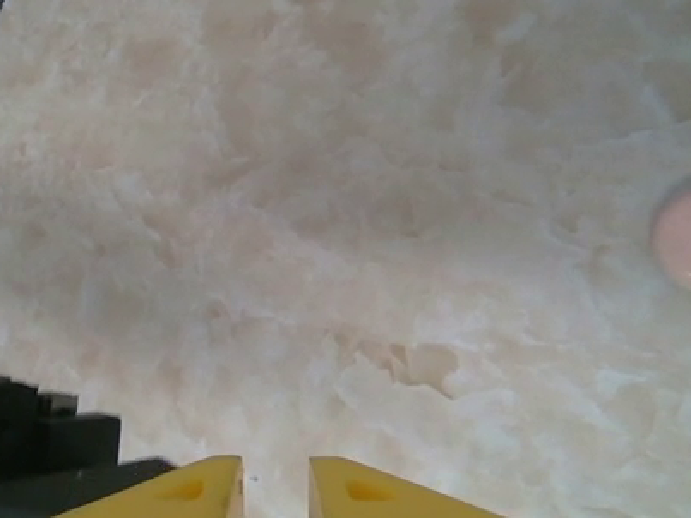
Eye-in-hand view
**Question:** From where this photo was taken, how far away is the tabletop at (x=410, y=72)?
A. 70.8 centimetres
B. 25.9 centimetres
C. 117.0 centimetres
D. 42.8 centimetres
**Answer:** D.

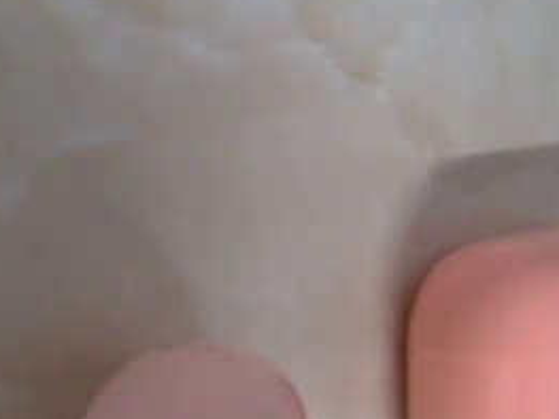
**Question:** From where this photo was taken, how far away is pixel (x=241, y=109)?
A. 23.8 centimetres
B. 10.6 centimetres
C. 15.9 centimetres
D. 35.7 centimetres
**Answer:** B.

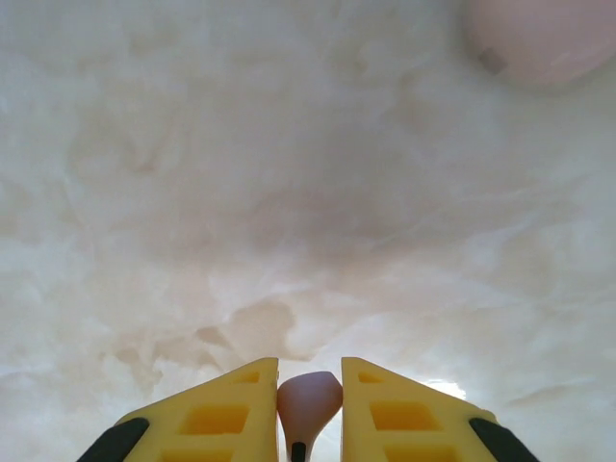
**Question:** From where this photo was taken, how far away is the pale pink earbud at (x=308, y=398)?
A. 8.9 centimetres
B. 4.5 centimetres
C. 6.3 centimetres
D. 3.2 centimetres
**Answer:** A.

